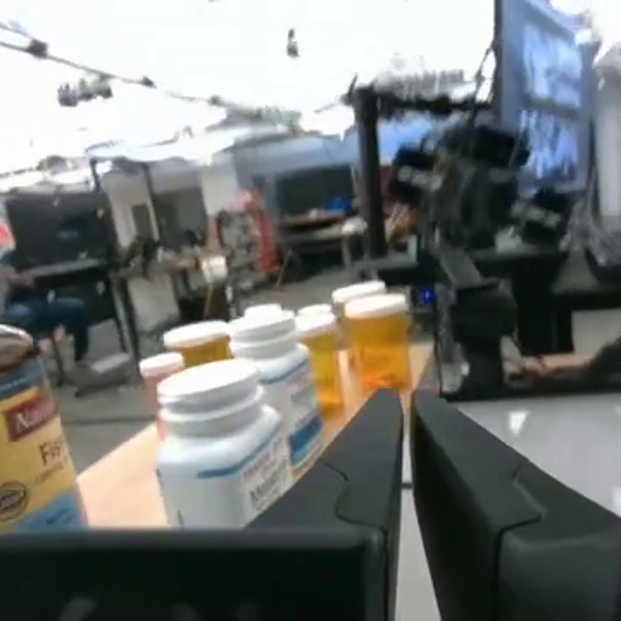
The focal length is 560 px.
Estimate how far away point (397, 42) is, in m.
4.75
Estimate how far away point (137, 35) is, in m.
4.44
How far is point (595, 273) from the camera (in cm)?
113.0
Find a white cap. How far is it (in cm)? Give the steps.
Location: (199, 333)
Edge pixels: (165, 341), (227, 326)
Size in the image = √((227 - 165)² + (341 - 326)²) = 64 px
Real size ≈ 4.7 cm
Distance from the camera = focal length × real size / size in the image = 560 × 4.7 / 64 = 41.1 cm
